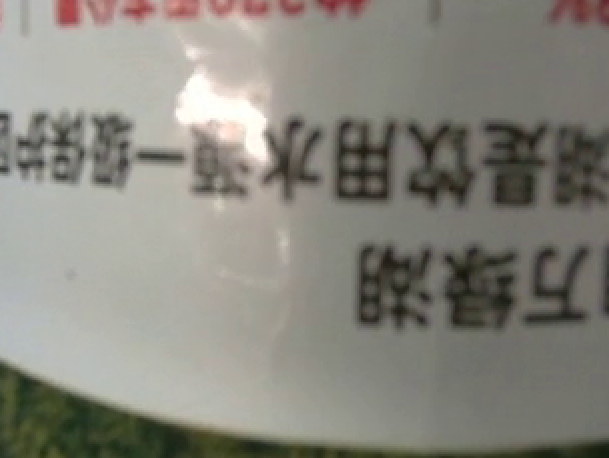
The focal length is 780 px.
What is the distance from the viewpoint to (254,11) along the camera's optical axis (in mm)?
45

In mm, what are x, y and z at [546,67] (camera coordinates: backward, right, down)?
(-45, 14, -10)

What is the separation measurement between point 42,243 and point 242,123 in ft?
0.05

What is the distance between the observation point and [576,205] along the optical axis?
1.84 inches

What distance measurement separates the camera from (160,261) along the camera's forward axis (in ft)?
0.16

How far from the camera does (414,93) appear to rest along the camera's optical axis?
4.5 centimetres

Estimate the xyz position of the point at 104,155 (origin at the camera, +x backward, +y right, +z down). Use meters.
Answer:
(-0.048, -0.012, -0.005)

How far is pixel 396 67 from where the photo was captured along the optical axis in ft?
0.15

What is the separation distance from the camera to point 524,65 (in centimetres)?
4.5

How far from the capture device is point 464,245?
46 millimetres

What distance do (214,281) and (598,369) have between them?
0.02 meters

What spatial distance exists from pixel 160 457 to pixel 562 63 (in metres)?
0.03

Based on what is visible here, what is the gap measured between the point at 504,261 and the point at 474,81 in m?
0.01

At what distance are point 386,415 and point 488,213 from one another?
13 millimetres

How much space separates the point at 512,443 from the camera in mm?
47

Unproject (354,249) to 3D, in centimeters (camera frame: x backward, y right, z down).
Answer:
(-4.6, 0.3, 0.1)

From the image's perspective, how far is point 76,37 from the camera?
1.91 inches
